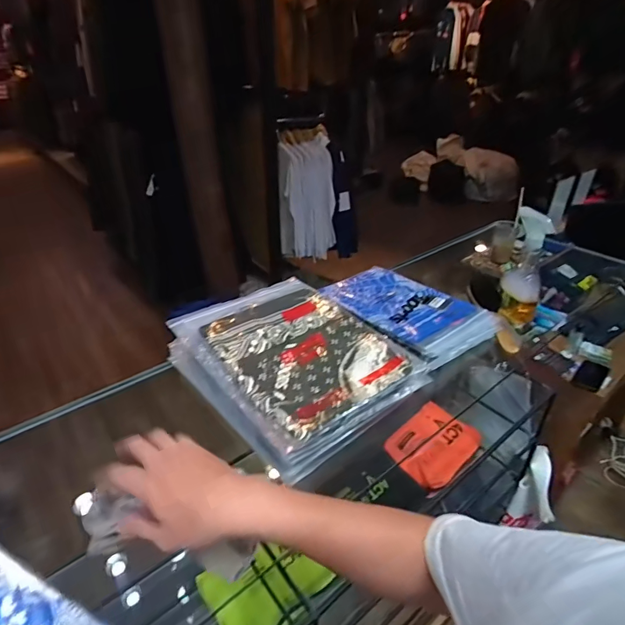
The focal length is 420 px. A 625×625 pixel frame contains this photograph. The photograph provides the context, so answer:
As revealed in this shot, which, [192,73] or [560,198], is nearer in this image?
[560,198]

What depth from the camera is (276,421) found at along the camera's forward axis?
1.819ft

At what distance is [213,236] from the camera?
2.55m

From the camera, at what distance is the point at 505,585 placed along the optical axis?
30.4 cm

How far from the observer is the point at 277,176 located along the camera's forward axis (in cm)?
264.7

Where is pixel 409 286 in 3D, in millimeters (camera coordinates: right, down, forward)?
(209, -55, 911)

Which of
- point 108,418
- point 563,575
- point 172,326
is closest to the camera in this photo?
point 563,575

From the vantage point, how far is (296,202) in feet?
9.04

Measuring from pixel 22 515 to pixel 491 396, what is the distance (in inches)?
80.31

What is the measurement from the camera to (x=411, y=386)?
643 millimetres

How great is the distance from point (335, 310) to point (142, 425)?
161.1cm

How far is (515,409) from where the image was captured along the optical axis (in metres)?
1.41

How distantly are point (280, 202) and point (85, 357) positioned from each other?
59.17 inches

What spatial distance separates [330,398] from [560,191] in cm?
151.9

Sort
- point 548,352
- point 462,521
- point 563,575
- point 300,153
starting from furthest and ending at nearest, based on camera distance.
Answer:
1. point 300,153
2. point 548,352
3. point 462,521
4. point 563,575

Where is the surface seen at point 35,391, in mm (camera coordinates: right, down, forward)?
(-1501, 427, 2295)

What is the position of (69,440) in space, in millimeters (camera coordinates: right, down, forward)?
(-1099, 578, 1918)

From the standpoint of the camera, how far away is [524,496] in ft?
4.06

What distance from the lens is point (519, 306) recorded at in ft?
2.72

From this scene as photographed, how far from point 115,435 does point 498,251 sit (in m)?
1.82

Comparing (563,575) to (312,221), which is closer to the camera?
(563,575)

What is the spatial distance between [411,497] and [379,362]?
0.72 metres

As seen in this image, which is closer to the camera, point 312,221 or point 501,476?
point 501,476
